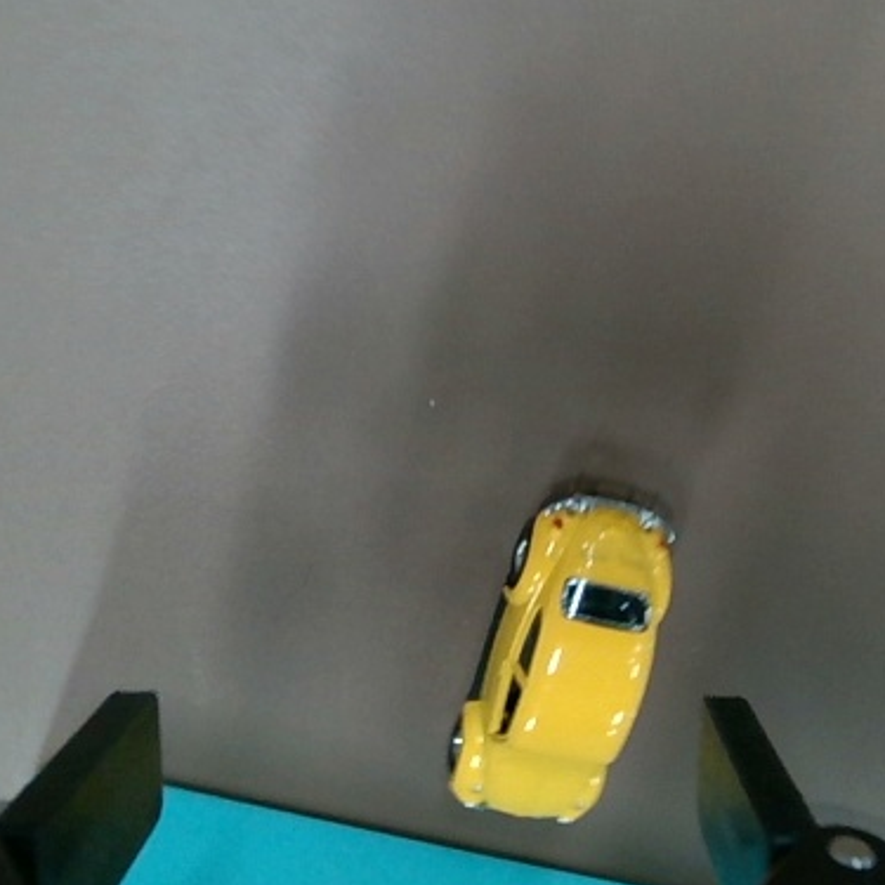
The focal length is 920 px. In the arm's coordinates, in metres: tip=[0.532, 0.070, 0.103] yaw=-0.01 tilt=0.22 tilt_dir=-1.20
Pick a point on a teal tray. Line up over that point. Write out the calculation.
Teal tray: pixel (345, 867)
Spot straight below the gripper: (423, 469)
Offset right in the picture ≈ -0.030 m
Offset up in the picture ≈ -0.120 m
Picture right, in the arm's axes = (cos(yaw), sin(yaw)) = (cos(-0.01), sin(-0.01)) = (1.000, -0.010)
Picture up, in the arm's axes = (-sin(yaw), cos(yaw)) = (0.010, 1.000)
Move = offset right × picture right + offset up × picture up = -0.030 × (1.000, -0.010) + (-0.120) × (0.010, 1.000) = (-0.031, -0.120) m
New position = tip + move = (0.532, 0.070) + (-0.031, -0.120) = (0.501, -0.050) m
Distance to move = √((-0.031)² + (-0.120)²) = 0.124 m
Lined up to begin with (within 0.02 m)? 0.124 ≥ 0.02, so no
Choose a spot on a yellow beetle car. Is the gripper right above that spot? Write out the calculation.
Yellow beetle car: pixel (567, 654)
Spot straight below the gripper: (423, 469)
Offset right in the picture ≈ 0.037 m
Offset up in the picture ≈ -0.045 m
Picture right, in the arm's axes = (cos(yaw), sin(yaw)) = (cos(-0.01), sin(-0.01)) = (1.000, -0.010)
Picture up, in the arm's axes = (-sin(yaw), cos(yaw)) = (0.010, 1.000)
Move = offset right × picture right + offset up × picture up = 0.037 × (1.000, -0.010) + (-0.045) × (0.010, 1.000) = (0.037, -0.045) m
New position = tip + move = (0.532, 0.070) + (0.037, -0.045) = (0.569, 0.025) m
Distance to move = √(0.037² + (-0.045)²) = 0.058 m
Lined up (within 0.02 m)? 0.058 ≥ 0.02, so no
